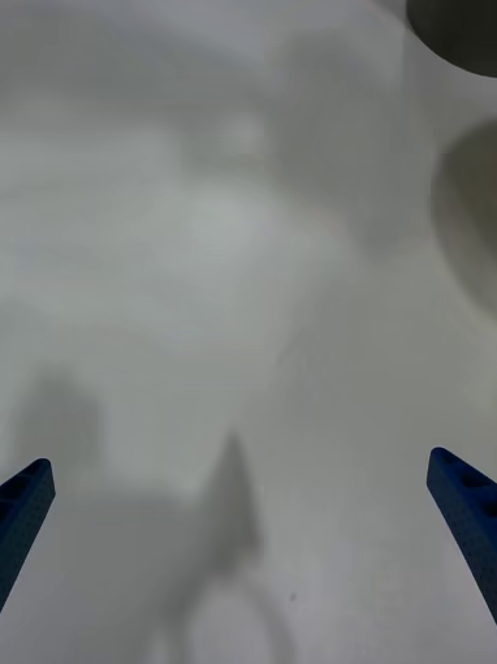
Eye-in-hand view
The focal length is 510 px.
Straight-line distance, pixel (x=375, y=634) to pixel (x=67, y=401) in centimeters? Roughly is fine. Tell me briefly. Best guess: 23cm.
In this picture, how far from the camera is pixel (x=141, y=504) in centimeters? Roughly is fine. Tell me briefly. Looks like 30cm.
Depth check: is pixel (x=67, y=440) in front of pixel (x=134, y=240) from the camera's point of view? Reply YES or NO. YES.
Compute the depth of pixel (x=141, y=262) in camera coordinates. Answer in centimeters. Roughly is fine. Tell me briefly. Roughly 36cm.
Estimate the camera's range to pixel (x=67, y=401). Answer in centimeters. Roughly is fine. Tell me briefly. Maybe 32cm.
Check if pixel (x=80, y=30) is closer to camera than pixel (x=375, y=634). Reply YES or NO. NO.
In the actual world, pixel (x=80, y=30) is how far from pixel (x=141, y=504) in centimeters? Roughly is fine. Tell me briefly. Around 40cm.
